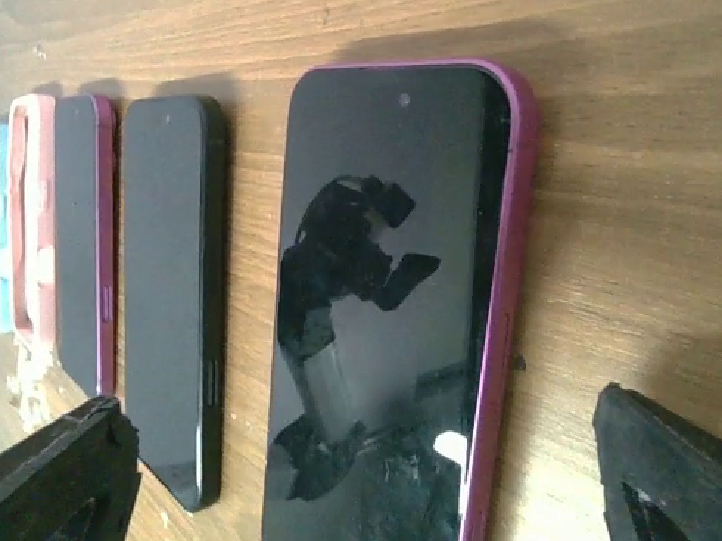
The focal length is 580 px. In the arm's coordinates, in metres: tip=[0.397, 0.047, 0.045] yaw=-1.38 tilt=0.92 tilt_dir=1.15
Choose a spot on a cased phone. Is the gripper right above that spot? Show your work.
Cased phone: at (84, 118)
Where the gripper would land: (462, 395)
Gap right in the image ≈ -0.212 m
Gap up in the image ≈ 0.089 m
Image right, in the arm's axes = (cos(yaw), sin(yaw)) = (cos(-1.38), sin(-1.38)) = (0.190, -0.982)
Image up, in the arm's axes = (-sin(yaw), cos(yaw)) = (0.982, 0.190)
Move = gap right * image right + gap up * image up = -0.212 * (0.190, -0.982) + 0.089 * (0.982, 0.190) = (0.047, 0.225) m
Target = tip + move = (0.397, 0.047) + (0.047, 0.225) = (0.444, 0.272) m
Length of the move = sqrt(0.047^2 + 0.225^2) = 0.230 m
Lined up (within 0.02 m)? 0.230 >= 0.02, so no
